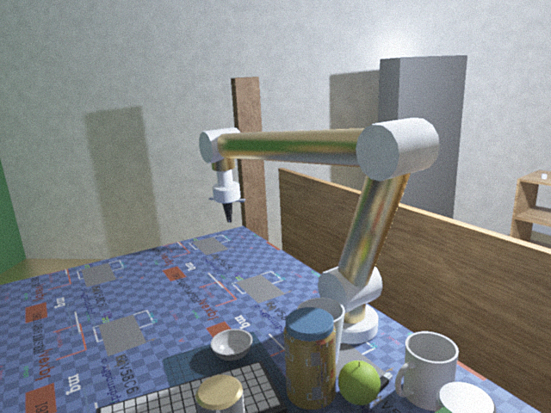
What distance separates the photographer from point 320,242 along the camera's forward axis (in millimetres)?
1432

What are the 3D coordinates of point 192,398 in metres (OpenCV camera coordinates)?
(-0.143, 0.332, 0.700)

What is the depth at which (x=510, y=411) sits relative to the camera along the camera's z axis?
0.662 m

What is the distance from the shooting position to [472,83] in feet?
8.420

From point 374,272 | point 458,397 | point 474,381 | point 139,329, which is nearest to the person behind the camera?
point 458,397

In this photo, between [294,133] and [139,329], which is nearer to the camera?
[294,133]

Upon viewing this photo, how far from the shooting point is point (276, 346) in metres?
0.852

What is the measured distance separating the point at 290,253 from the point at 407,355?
972 millimetres

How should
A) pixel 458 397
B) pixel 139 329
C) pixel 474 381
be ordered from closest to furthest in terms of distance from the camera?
pixel 458 397, pixel 474 381, pixel 139 329

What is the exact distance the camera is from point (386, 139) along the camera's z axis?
637 mm

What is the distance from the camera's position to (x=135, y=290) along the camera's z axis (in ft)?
3.650

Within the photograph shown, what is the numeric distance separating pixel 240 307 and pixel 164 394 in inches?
12.61

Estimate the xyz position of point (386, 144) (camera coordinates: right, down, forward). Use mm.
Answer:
(175, -97, 638)

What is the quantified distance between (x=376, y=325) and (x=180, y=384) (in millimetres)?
414

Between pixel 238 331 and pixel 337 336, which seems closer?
pixel 337 336

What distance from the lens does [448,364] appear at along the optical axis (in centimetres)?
64.6

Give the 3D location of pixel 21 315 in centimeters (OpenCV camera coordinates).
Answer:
(-63.6, 27.3, 101.9)

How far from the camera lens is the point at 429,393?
0.664 meters

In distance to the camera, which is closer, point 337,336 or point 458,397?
point 458,397

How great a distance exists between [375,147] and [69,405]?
698 mm

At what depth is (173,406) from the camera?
685mm

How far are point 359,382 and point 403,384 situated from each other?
0.107 meters

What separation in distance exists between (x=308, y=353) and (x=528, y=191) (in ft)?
5.443
